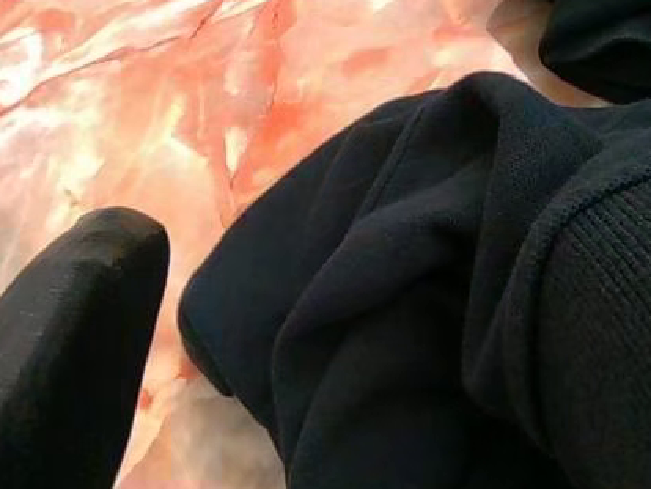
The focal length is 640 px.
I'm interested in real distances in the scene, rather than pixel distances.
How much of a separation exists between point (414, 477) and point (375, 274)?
0.130ft

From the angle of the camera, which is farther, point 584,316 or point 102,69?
point 102,69

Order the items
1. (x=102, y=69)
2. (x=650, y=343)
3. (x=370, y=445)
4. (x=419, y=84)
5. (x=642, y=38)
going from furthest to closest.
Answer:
(x=102, y=69), (x=419, y=84), (x=642, y=38), (x=370, y=445), (x=650, y=343)

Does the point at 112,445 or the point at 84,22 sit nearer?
the point at 112,445

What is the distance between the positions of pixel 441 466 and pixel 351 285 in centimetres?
3.9

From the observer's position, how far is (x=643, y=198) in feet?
0.232

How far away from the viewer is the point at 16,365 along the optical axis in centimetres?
6.5

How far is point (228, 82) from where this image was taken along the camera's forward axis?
1.079 feet

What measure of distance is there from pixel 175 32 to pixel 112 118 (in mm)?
66

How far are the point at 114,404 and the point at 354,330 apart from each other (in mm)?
65

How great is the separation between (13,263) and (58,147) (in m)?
0.073

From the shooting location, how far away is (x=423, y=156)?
0.168 metres

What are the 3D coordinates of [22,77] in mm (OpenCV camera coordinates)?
(-198, -109, 413)

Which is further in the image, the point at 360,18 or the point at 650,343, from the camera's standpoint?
the point at 360,18

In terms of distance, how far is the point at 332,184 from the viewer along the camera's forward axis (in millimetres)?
205

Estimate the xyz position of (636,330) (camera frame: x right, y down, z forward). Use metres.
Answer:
(0.032, 0.009, 0.066)

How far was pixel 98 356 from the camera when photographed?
0.076 metres

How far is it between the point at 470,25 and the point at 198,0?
0.176m

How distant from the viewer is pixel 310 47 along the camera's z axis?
1.049 ft

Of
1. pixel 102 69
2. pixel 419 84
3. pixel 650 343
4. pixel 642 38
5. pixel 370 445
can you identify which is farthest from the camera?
pixel 102 69

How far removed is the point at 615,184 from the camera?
7.3 centimetres

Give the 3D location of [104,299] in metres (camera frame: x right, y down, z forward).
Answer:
(-0.027, 0.007, 0.078)

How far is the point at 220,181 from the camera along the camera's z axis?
295mm
